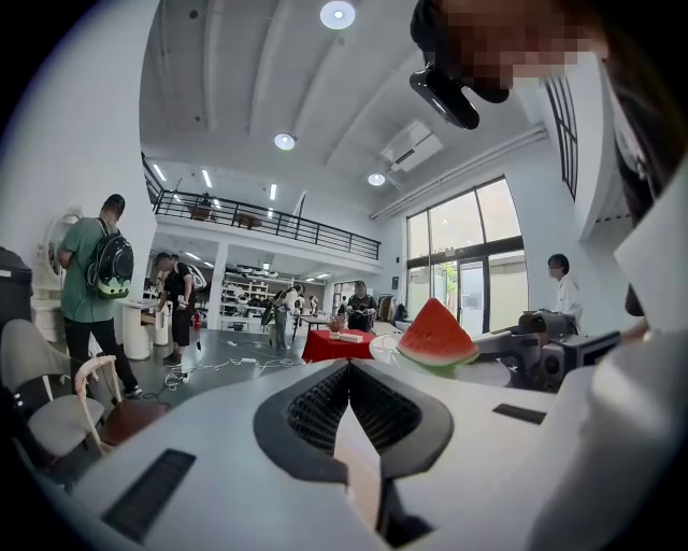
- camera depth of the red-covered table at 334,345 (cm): 141
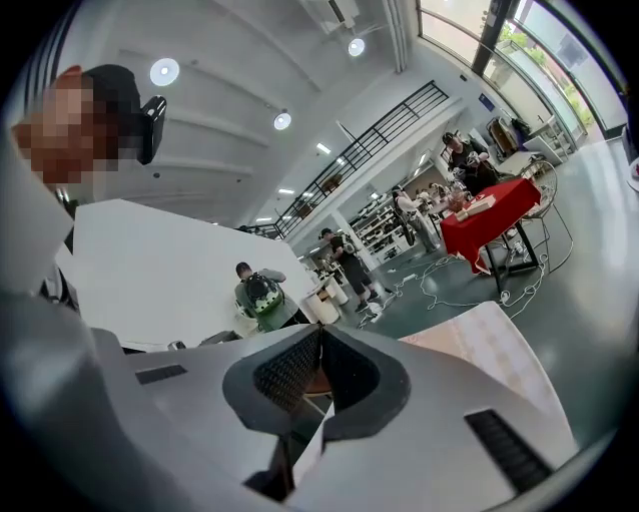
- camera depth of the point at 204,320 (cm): 167
